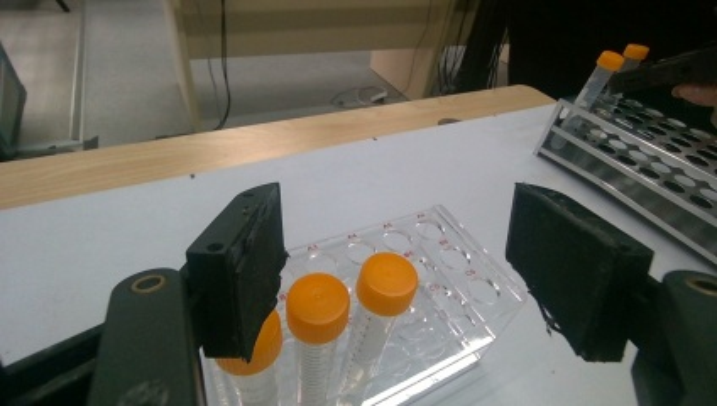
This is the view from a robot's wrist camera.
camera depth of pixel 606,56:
14.0 in
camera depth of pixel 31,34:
84.4 in
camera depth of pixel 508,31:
56.1 in
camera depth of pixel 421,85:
77.3 in
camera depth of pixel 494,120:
19.8 in
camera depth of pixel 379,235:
8.4 in
